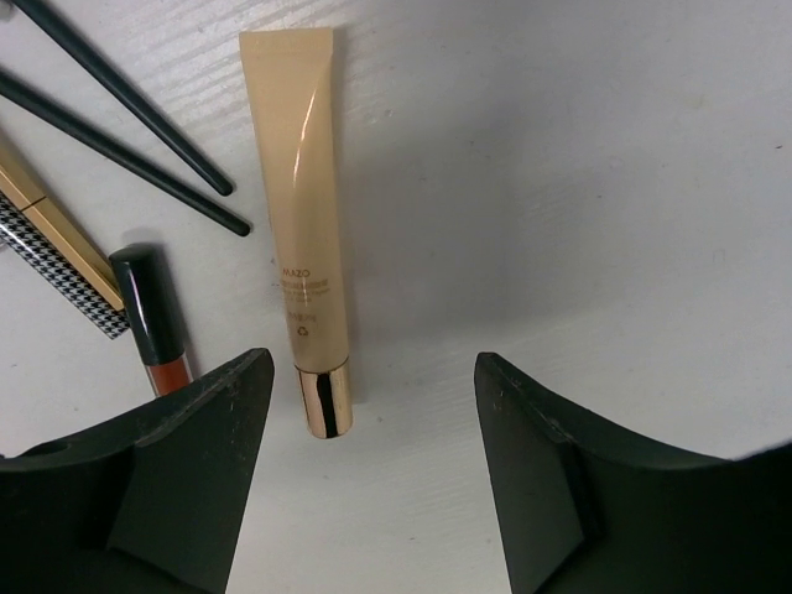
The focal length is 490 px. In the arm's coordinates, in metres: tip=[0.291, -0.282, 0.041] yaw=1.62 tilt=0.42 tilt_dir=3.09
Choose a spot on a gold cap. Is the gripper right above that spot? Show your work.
Gold cap: at (326, 390)
Where the gripper would land: (372, 330)
Error right in the image ~ -0.016 m
Error up in the image ~ -0.013 m
Image right, in the arm's axes = (cos(yaw), sin(yaw)) = (cos(1.62), sin(1.62)) = (-0.049, 0.999)
Image up, in the arm's axes = (-sin(yaw), cos(yaw)) = (-0.999, -0.049)
Move = error right * image right + error up * image up = -0.016 * (-0.049, 0.999) + (-0.013) * (-0.999, -0.049) = (0.014, -0.015) m
Goal = tip + move = (0.291, -0.282) + (0.014, -0.015) = (0.305, -0.297) m
Length of the move = sqrt(0.014**2 + (-0.015)**2) = 0.021 m
Lined up (within 0.02 m)? 0.021 >= 0.02, so no
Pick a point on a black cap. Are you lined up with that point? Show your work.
Black cap: at (139, 265)
Where the gripper would land: (372, 330)
Error right in the image ~ -0.070 m
Error up in the image ~ 0.028 m
Image right, in the arm's axes = (cos(yaw), sin(yaw)) = (cos(1.62), sin(1.62)) = (-0.049, 0.999)
Image up, in the arm's axes = (-sin(yaw), cos(yaw)) = (-0.999, -0.049)
Move = error right * image right + error up * image up = -0.070 * (-0.049, 0.999) + 0.028 * (-0.999, -0.049) = (-0.025, -0.071) m
Goal = tip + move = (0.291, -0.282) + (-0.025, -0.071) = (0.266, -0.353) m
Length of the move = sqrt((-0.025)**2 + (-0.071)**2) = 0.075 m
Lined up (within 0.02 m)? 0.075 >= 0.02, so no
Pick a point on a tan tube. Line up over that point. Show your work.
Tan tube: at (287, 64)
Where the gripper would land: (372, 330)
Error right in the image ~ -0.020 m
Error up in the image ~ 0.082 m
Image right, in the arm's axes = (cos(yaw), sin(yaw)) = (cos(1.62), sin(1.62)) = (-0.049, 0.999)
Image up, in the arm's axes = (-sin(yaw), cos(yaw)) = (-0.999, -0.049)
Move = error right * image right + error up * image up = -0.020 * (-0.049, 0.999) + 0.082 * (-0.999, -0.049) = (-0.081, -0.024) m
Goal = tip + move = (0.291, -0.282) + (-0.081, -0.024) = (0.210, -0.306) m
Length of the move = sqrt((-0.081)**2 + (-0.024)**2) = 0.084 m
Lined up already (within 0.02 m)? 0.084 >= 0.02, so no
